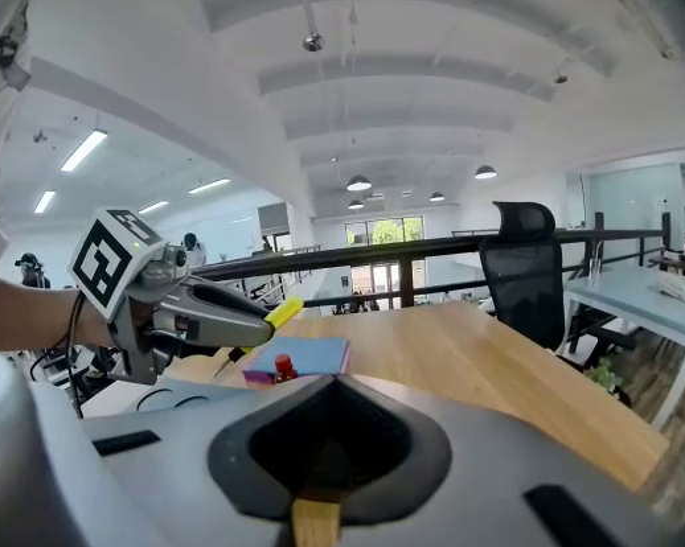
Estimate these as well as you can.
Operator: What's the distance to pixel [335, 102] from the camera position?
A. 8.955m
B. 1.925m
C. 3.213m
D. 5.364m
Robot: C.
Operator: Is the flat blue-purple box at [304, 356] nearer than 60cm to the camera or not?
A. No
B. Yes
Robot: B.
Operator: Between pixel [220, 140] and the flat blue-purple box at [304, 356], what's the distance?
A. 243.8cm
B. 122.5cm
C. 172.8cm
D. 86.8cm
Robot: A.
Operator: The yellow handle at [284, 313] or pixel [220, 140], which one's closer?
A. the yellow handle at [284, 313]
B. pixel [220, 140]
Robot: A.
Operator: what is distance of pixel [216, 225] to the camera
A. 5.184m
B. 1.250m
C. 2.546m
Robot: A.
